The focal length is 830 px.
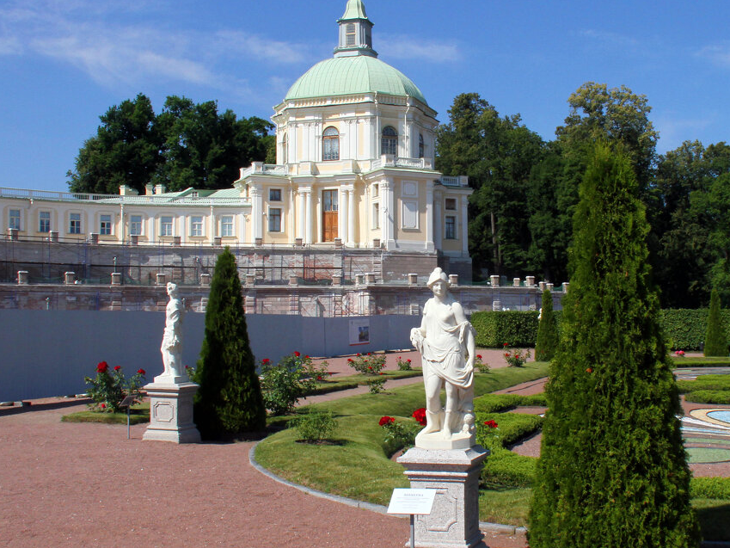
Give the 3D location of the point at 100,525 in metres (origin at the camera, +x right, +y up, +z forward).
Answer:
(-3.14, -2.97, 9.70)

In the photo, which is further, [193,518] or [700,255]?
[700,255]

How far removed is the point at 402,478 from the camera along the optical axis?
11897 millimetres

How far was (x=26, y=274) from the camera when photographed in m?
38.7

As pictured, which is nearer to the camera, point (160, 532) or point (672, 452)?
point (672, 452)

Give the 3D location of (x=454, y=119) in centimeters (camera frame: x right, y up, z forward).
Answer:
(860, 1489, 7991)

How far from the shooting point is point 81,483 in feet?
39.3

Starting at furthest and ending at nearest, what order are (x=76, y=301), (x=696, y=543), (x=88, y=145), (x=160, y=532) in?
1. (x=88, y=145)
2. (x=76, y=301)
3. (x=160, y=532)
4. (x=696, y=543)

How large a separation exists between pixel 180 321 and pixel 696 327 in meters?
35.9

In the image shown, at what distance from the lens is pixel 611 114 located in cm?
6437

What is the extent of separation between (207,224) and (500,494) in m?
52.6

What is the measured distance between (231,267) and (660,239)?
50.7m

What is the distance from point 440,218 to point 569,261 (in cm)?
5198

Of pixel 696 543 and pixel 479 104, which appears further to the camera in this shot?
pixel 479 104

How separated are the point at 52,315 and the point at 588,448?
18.6 meters

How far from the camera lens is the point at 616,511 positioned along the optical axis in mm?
7624

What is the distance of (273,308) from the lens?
4422cm

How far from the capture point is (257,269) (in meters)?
49.4

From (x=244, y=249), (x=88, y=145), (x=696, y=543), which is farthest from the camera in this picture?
(x=88, y=145)

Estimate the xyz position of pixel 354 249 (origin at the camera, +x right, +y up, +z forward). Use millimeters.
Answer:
(-651, 1563, 51832)

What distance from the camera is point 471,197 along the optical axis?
67241 millimetres

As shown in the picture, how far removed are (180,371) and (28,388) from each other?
804 cm

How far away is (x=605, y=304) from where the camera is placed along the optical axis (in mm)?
8038
